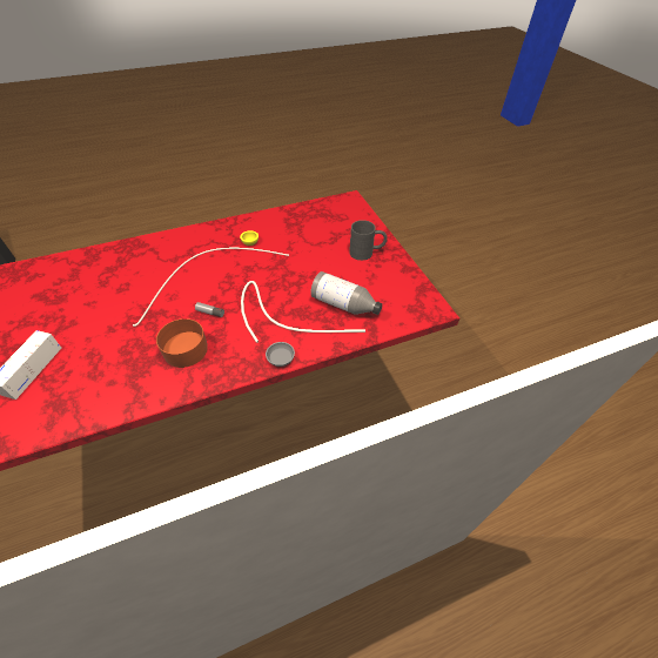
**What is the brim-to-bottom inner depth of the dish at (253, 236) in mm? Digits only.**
17

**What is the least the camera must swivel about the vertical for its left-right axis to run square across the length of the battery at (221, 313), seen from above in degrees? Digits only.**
71

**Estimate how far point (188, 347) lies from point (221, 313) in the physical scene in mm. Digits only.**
117

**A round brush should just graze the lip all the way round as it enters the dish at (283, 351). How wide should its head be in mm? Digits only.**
60

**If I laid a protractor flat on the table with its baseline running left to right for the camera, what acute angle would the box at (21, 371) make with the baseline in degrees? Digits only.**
75

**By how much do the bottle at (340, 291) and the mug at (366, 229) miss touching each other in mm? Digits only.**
138

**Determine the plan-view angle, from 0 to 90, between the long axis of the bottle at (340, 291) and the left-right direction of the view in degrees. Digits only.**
29

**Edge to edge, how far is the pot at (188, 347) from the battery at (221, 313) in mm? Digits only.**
62

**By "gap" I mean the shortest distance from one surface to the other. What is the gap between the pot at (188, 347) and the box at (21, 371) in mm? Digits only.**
235

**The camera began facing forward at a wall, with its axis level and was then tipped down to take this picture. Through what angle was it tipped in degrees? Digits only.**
50

